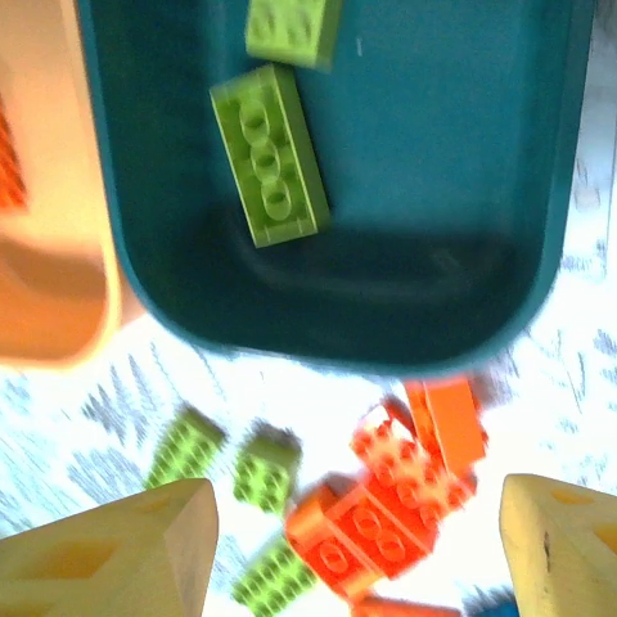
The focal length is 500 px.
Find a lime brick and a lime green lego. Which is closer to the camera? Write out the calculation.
Lime brick: at (192, 442), depth ~ 29.1 cm
Lime green lego: at (259, 108), depth ~ 20.8 cm
Comparison: 20.8 < 29.1
Closer to the camera: lime green lego
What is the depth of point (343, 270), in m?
0.24
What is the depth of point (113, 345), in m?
0.30
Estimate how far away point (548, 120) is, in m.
0.16
